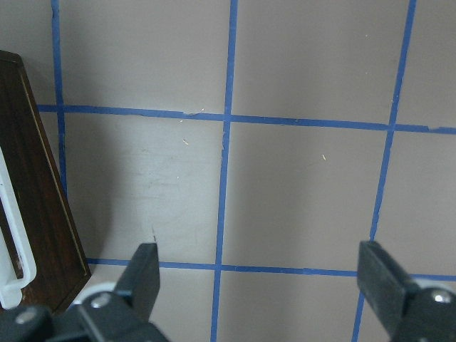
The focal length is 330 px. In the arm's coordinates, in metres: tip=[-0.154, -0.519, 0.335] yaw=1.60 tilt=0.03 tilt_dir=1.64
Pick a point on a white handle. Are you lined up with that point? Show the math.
White handle: pixel (11, 285)
Where the gripper would land: (240, 149)
Error right in the picture ≈ -0.242 m
Error up in the picture ≈ -0.114 m
Picture right, in the arm's axes = (cos(yaw), sin(yaw)) = (cos(1.60), sin(1.60)) = (-0.029, 1.000)
Picture up, in the arm's axes = (-sin(yaw), cos(yaw)) = (-1.000, -0.029)
Move = error right × picture right + error up × picture up = -0.242 × (-0.029, 1.000) + (-0.114) × (-1.000, -0.029) = (0.121, -0.239) m
New position = tip + move = (-0.154, -0.519) + (0.121, -0.239) = (-0.033, -0.758) m
Length of the move = √(0.121² + (-0.239)²) = 0.268 m
Lined up (within 0.02 m)? 0.268 ≥ 0.02, so no
